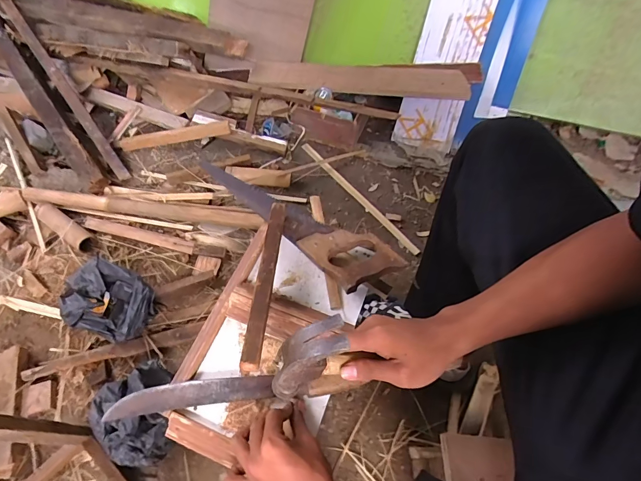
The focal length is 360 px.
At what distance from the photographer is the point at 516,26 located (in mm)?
1512

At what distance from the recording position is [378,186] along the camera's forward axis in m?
1.085

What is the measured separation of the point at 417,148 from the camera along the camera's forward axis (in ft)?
3.903

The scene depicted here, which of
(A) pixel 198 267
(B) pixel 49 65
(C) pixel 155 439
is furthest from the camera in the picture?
(B) pixel 49 65

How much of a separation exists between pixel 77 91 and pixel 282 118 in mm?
665

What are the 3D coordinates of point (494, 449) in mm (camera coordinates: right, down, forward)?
(228, 278, 497)

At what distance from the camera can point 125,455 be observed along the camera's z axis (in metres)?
0.633

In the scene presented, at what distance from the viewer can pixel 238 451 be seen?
400mm

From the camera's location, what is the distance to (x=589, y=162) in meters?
1.266

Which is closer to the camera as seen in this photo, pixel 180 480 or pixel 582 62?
pixel 180 480

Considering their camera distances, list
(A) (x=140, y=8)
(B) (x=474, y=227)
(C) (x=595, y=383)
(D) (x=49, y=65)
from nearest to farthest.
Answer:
1. (C) (x=595, y=383)
2. (B) (x=474, y=227)
3. (D) (x=49, y=65)
4. (A) (x=140, y=8)

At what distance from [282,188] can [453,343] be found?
0.727m

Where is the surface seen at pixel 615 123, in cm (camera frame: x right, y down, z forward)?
(90.1, -35.7, 123.3)

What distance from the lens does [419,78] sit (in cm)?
107.6

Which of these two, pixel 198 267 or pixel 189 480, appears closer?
pixel 189 480

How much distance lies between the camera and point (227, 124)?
1049 mm

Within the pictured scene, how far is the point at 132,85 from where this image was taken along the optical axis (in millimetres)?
1135

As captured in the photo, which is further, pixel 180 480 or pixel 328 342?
pixel 180 480

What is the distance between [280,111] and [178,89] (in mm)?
319

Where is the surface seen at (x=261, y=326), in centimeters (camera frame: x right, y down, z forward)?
(-7.6, 10.8, 44.9)

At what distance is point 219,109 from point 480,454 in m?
1.103

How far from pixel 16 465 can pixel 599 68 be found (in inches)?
69.95

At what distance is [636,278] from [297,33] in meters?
1.096
